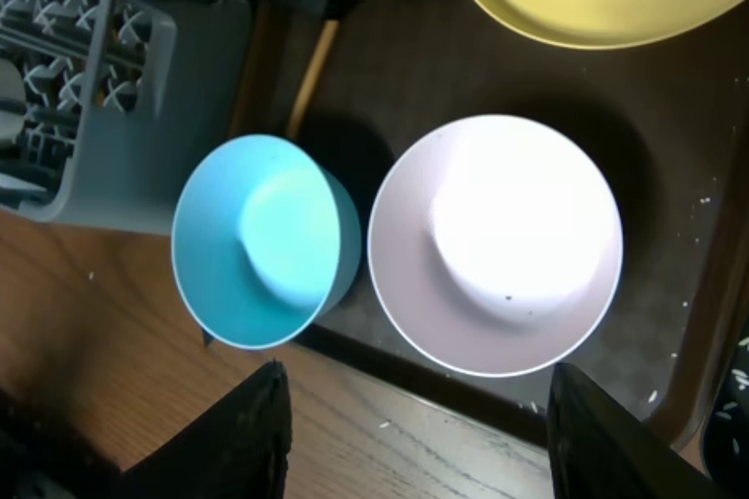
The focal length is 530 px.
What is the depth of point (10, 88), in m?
0.417
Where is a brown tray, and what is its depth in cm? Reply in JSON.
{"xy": [678, 110], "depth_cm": 25.5}
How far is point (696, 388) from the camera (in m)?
0.244
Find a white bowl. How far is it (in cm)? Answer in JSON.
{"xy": [494, 235], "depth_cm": 28.3}
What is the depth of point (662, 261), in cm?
25.3
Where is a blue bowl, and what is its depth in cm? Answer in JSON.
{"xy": [264, 219], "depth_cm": 34.7}
